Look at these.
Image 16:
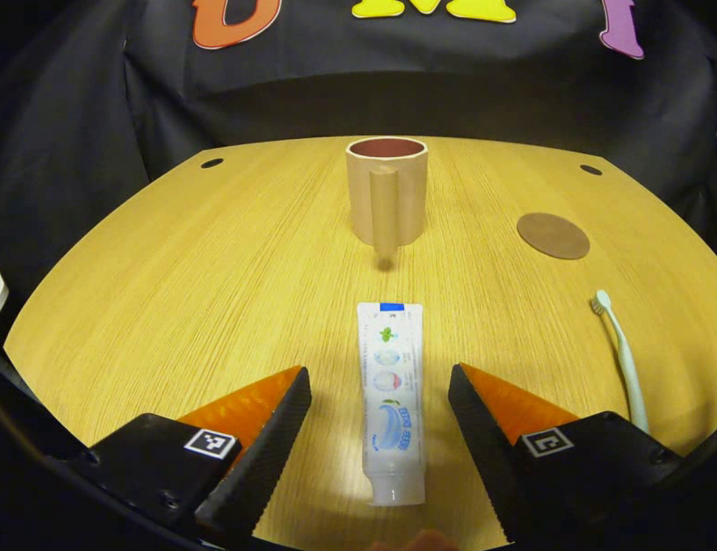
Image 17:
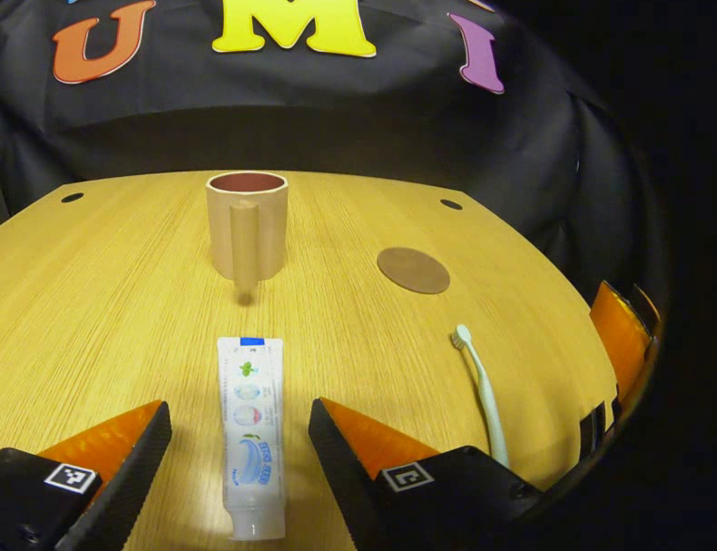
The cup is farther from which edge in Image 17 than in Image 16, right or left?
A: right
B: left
A
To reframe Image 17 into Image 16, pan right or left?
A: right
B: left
B
